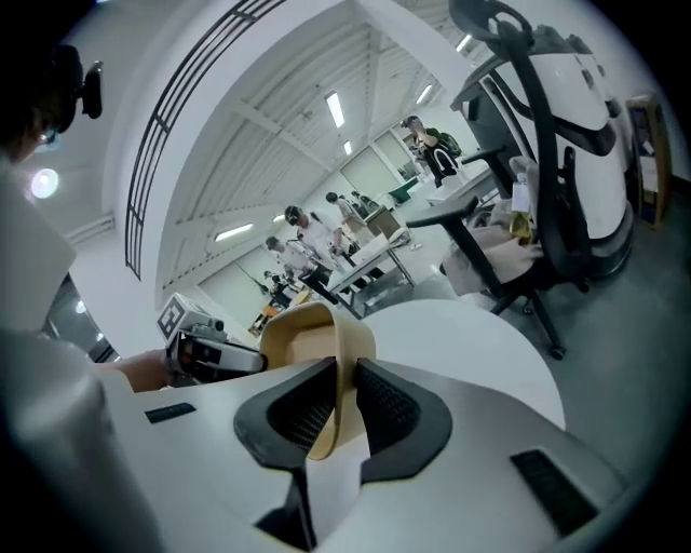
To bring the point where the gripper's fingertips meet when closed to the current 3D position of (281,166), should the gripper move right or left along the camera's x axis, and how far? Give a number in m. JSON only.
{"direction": "left", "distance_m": 1.437}

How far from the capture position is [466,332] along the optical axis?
207 millimetres

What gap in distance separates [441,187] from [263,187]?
3.631m

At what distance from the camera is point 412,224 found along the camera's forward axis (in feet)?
1.576

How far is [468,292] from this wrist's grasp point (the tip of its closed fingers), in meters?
0.575

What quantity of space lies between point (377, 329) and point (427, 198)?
5.051ft

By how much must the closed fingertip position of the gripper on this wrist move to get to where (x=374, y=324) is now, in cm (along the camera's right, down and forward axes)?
(7.1, 5.5, 27.1)

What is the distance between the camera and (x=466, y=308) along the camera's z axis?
0.235 m

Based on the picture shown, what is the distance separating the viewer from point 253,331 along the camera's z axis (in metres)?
3.897

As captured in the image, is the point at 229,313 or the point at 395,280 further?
the point at 229,313

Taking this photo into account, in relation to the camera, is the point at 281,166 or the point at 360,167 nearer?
the point at 281,166

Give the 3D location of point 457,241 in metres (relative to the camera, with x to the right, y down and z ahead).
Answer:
(0.317, -0.109, 0.413)

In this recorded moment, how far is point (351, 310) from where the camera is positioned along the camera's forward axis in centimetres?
167.4

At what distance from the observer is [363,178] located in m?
5.648

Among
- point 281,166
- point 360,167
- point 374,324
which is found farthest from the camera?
point 360,167

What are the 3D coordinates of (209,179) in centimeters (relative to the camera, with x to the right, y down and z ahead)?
(-195.1, -141.6, 170.7)

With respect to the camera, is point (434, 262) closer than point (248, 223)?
Yes

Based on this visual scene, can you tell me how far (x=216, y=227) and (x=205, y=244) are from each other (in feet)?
1.788

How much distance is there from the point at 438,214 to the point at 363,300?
52.10 inches

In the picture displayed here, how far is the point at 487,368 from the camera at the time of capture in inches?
5.92

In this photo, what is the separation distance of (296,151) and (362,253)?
9.831ft

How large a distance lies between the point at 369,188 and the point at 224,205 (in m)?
5.057

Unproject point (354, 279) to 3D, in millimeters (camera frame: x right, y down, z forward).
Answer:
(69, 1, 1460)

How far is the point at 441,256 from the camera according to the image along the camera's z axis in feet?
6.310

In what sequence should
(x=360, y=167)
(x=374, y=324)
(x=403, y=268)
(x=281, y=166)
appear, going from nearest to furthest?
(x=374, y=324), (x=403, y=268), (x=281, y=166), (x=360, y=167)

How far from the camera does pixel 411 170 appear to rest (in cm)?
540.0

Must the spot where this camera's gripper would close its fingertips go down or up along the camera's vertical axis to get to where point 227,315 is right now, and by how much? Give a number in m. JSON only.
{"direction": "down", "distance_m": 0.883}
